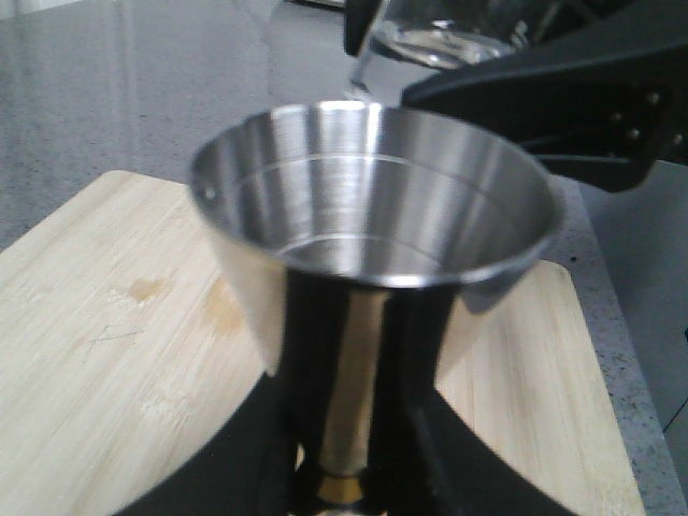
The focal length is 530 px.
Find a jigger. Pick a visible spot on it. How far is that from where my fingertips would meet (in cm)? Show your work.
Where the fingertips would meet: pixel (342, 387), depth ≈ 11.6 cm
Jigger: pixel (373, 228), depth ≈ 9.5 cm
Forward = object depth − fingertip depth = 9.5 − 11.6 = -2.1 cm
Right of the fingertips ≈ 0.6 cm
Down from the fingertips ≈ -3.4 cm
Straight-line distance = √(forward² + right² + down²) = √((-2.1)² + 0.6² + (-3.4)²) = 4.0 cm
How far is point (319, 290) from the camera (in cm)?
5.1
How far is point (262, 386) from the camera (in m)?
0.086
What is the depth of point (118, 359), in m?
0.204
